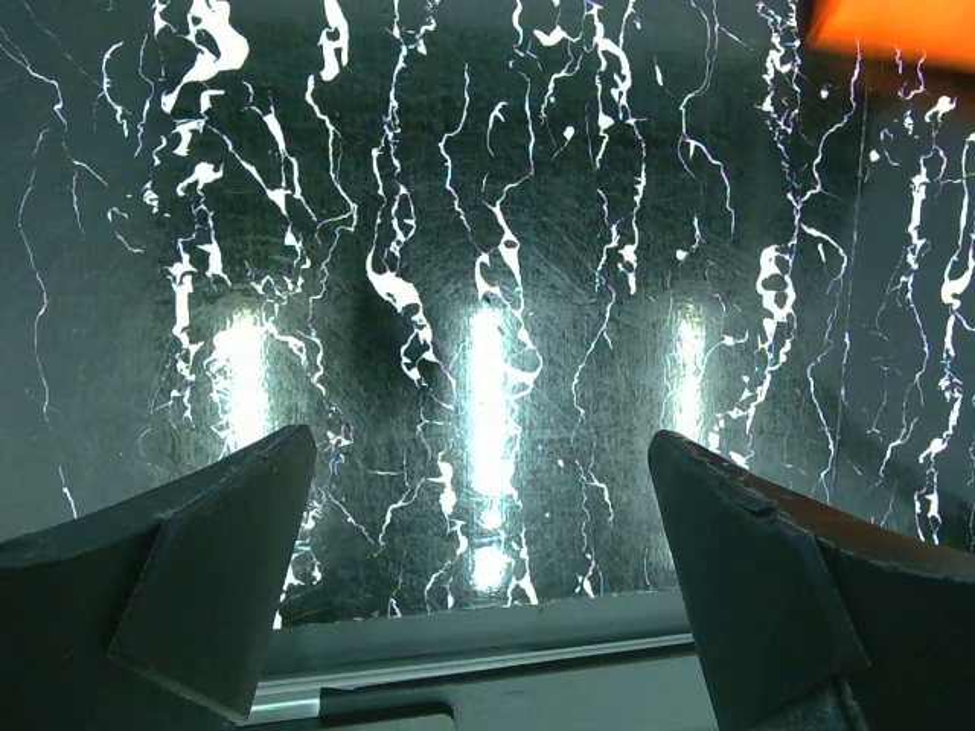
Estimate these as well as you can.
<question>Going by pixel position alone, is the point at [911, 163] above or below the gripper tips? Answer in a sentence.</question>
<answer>The point at [911, 163] appears above the gripper tips in the image.</answer>
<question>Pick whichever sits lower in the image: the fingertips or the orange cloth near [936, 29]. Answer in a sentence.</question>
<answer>In the image, the fingertips appear lower than the orange cloth near [936, 29].</answer>
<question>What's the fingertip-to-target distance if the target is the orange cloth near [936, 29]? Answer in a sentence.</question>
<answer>The orange cloth near [936, 29] is located 0.379 m from the end effector's fingertips.</answer>
